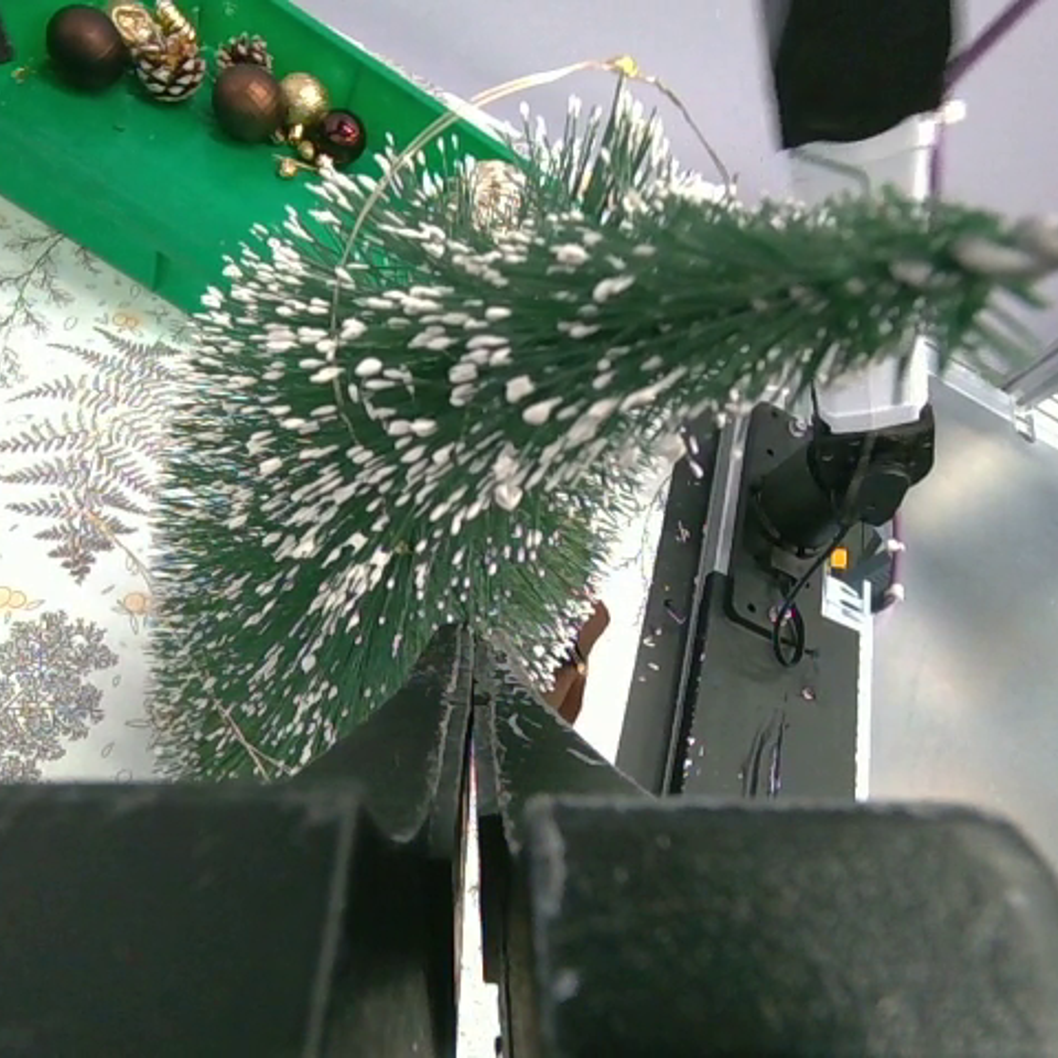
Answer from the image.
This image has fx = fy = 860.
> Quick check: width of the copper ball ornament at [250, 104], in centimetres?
4.8 centimetres
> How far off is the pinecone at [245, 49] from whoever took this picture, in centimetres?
58.3 centimetres
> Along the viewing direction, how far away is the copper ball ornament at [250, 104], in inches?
22.2 inches
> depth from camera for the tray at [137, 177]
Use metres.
0.546 metres
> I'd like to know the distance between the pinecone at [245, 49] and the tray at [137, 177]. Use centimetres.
12.5 centimetres
